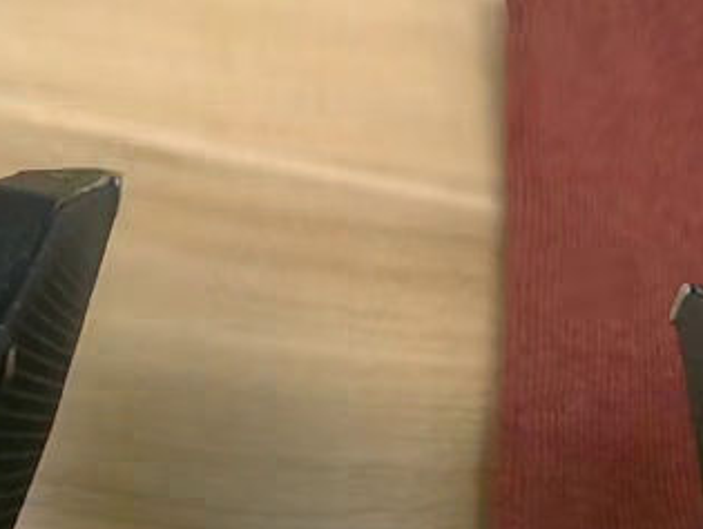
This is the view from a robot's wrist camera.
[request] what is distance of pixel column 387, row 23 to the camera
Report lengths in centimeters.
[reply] 17.2 cm.
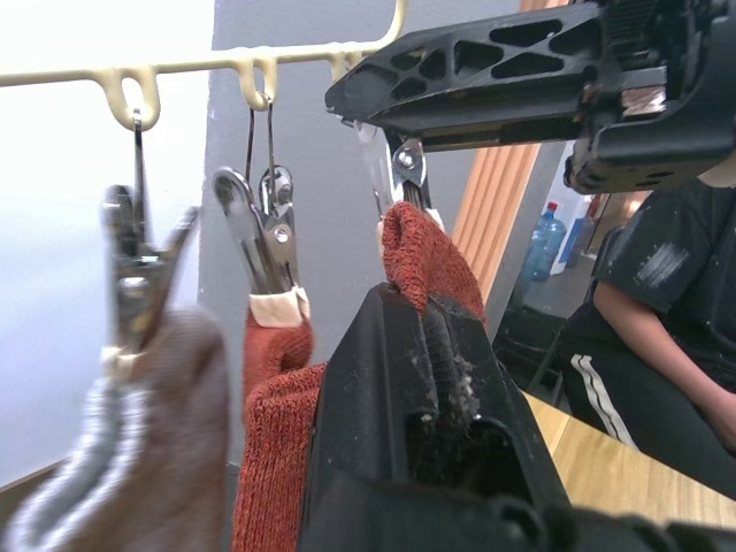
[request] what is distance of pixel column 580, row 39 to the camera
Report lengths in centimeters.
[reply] 10.7 cm.
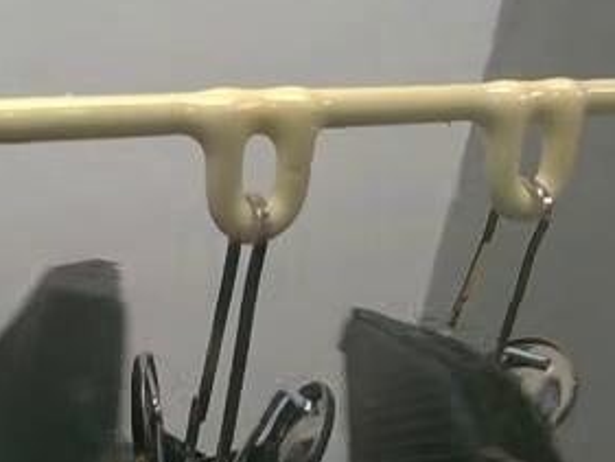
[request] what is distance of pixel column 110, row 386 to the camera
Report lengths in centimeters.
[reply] 7.2 cm.
